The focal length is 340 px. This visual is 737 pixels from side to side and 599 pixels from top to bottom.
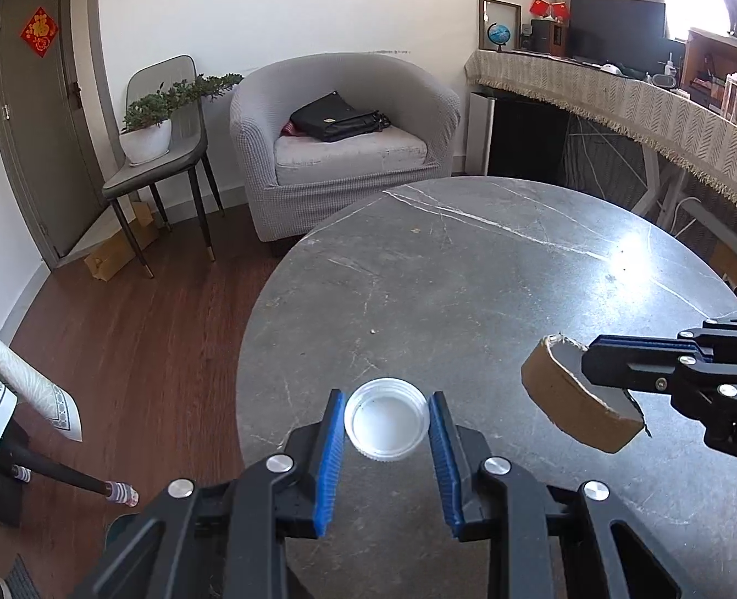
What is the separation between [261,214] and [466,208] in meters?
0.831

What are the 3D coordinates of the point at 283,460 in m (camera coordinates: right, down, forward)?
(-0.022, 0.041, 0.077)

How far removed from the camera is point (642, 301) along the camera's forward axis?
0.694 ft

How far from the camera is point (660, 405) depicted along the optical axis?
0.472 feet

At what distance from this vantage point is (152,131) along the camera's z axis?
0.930m

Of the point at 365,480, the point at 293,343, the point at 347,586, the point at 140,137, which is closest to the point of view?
the point at 347,586

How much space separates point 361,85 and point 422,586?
1.453 meters

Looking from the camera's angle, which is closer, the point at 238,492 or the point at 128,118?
the point at 238,492

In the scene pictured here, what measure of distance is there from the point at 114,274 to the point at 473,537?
1.718m

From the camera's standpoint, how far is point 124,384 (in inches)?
31.61

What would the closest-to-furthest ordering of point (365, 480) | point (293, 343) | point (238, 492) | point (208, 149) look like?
point (238, 492) → point (365, 480) → point (293, 343) → point (208, 149)

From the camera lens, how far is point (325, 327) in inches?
8.41

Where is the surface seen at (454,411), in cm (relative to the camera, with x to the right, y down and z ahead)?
(4.4, 5.8, 16.4)

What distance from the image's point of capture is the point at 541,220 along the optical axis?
0.306m

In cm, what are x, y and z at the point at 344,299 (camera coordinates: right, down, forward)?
(-1.6, 0.0, 23.1)

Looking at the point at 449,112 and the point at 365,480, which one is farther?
the point at 449,112

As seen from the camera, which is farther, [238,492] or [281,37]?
[281,37]

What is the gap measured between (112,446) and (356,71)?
155.4 cm

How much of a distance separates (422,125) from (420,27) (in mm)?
709

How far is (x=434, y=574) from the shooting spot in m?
0.104

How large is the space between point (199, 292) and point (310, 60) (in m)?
1.034

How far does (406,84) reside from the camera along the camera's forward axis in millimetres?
1006

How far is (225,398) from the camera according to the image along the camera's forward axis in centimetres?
77.0
